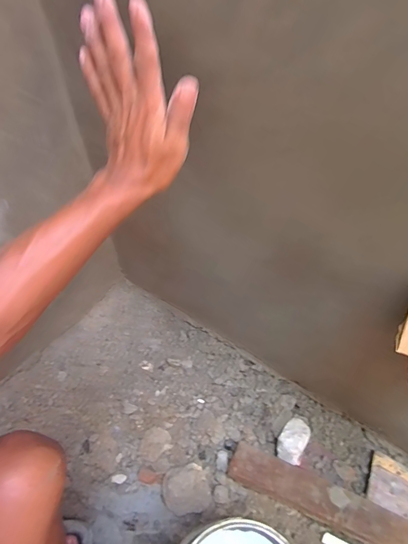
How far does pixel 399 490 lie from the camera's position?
64.5 centimetres

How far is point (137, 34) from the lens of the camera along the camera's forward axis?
30.2cm

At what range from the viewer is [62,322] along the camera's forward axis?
75.9 cm

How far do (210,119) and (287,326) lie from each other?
361 millimetres

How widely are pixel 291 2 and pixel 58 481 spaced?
0.471 metres

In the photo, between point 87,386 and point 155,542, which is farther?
point 87,386

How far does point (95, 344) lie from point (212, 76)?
62.2cm

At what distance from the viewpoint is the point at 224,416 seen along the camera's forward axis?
715mm

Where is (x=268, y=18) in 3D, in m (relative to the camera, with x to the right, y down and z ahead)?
(0.050, -0.194, 0.277)

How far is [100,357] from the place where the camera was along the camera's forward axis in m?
0.779

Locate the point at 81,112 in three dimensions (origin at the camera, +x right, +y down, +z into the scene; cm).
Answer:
(-16.3, -21.4, 48.1)

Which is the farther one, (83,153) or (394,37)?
(83,153)

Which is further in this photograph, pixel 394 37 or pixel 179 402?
pixel 179 402

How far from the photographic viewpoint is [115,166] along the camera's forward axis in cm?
35.0

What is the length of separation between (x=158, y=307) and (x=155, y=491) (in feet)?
1.188

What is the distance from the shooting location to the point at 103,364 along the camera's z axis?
77.1 centimetres

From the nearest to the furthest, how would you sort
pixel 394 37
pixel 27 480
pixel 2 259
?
1. pixel 394 37
2. pixel 2 259
3. pixel 27 480

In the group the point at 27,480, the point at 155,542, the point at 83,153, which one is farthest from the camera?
the point at 155,542

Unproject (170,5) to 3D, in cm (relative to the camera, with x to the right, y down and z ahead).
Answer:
(-2.9, -23.0, 31.1)

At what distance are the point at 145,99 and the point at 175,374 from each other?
57.5cm

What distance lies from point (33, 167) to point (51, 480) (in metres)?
0.381

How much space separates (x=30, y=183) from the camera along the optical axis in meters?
0.498

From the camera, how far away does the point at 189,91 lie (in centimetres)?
31.2
